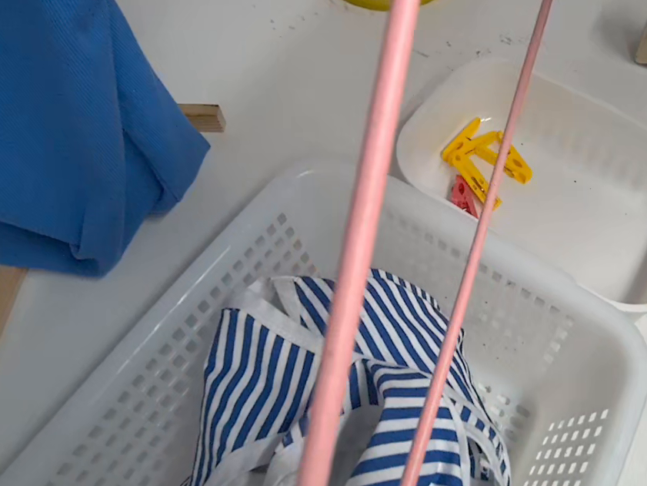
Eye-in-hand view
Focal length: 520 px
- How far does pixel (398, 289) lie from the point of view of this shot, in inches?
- Estimated at 13.2 inches.
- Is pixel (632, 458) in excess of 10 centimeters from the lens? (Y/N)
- Y
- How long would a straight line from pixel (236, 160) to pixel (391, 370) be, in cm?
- I get 31.7 centimeters.
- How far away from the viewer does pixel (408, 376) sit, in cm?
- Roughly 24.9 centimeters.
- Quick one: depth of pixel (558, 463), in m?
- Approximately 0.284 meters.
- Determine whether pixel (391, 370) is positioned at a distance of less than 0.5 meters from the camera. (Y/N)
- Y
